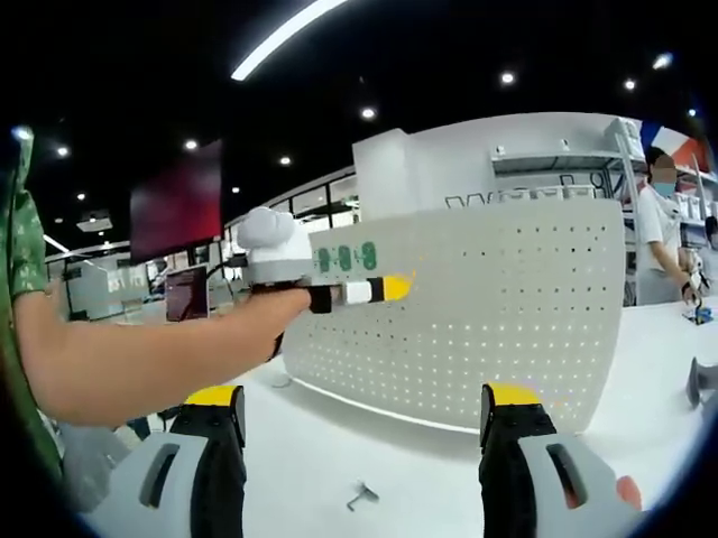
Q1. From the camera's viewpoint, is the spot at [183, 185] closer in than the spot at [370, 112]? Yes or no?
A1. Yes

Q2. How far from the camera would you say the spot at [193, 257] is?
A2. ~808 millimetres

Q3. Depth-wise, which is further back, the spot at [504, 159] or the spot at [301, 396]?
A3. The spot at [504, 159]

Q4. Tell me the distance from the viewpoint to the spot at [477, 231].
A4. ~283 millimetres

